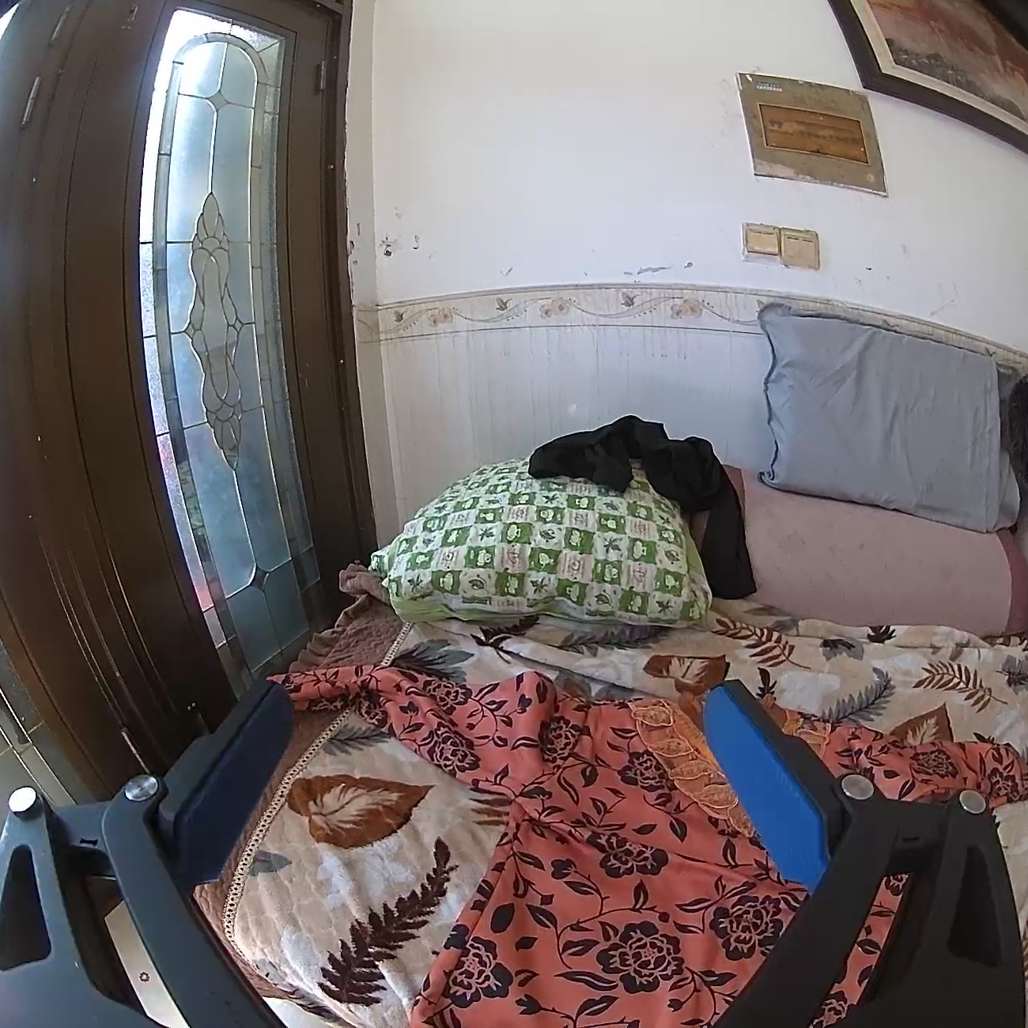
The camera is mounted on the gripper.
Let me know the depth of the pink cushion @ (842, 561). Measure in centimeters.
The z-distance from the camera to the pink cushion @ (842, 561) is 70.6 cm.
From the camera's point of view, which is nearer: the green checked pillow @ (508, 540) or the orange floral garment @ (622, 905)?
Between the orange floral garment @ (622, 905) and the green checked pillow @ (508, 540), the nearer to the camera turns out to be the orange floral garment.
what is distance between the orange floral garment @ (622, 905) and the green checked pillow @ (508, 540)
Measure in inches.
A straight line from the orange floral garment @ (622, 905) to the green checked pillow @ (508, 540) would be 21.2 in long.
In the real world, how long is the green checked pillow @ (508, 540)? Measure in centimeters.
The physical length of the green checked pillow @ (508, 540) comes to roughly 51.1 cm.
